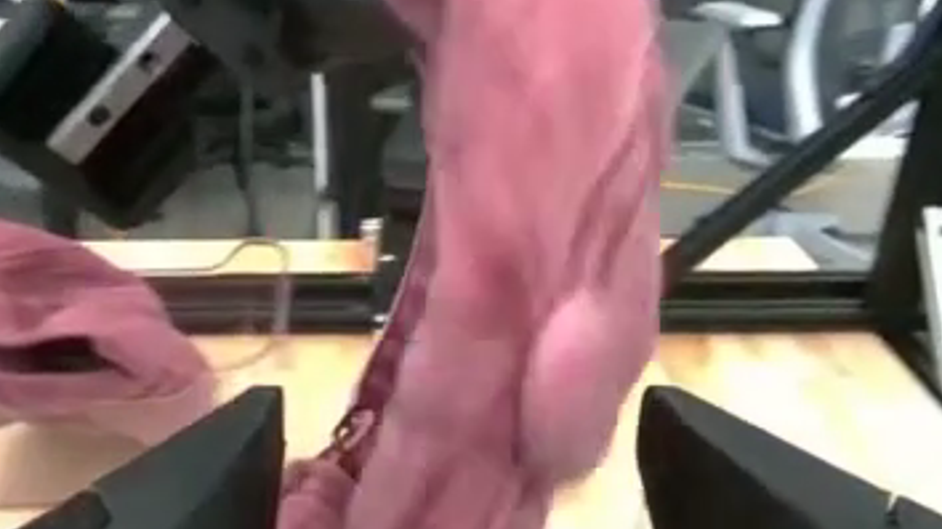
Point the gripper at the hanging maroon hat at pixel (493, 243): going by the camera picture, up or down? Direction: up.
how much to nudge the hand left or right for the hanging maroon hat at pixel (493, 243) Looks like 0.001 meters right.
